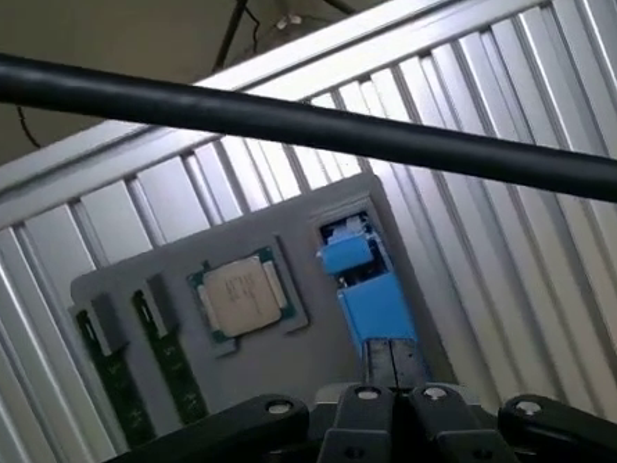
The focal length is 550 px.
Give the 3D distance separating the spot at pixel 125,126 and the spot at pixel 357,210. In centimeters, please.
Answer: 15.7 centimetres.
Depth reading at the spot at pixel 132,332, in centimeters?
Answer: 35.0 centimetres.
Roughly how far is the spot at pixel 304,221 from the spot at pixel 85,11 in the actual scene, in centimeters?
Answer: 112.0 centimetres.
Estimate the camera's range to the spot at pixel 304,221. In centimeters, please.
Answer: 33.7 centimetres.
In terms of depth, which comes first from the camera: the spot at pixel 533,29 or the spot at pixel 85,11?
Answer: The spot at pixel 533,29.
